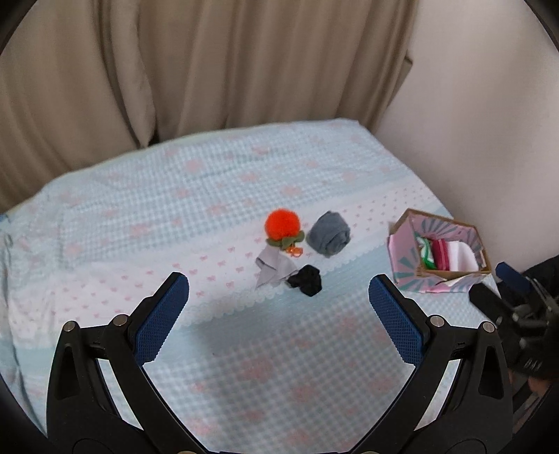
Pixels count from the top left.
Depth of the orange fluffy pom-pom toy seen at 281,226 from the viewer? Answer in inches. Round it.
18 in.
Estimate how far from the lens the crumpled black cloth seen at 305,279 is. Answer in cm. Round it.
40 cm.
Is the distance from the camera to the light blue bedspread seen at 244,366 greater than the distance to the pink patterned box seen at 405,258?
No.
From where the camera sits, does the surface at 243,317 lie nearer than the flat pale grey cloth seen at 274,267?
Yes.
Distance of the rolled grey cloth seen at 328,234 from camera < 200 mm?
No.
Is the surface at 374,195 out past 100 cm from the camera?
No.
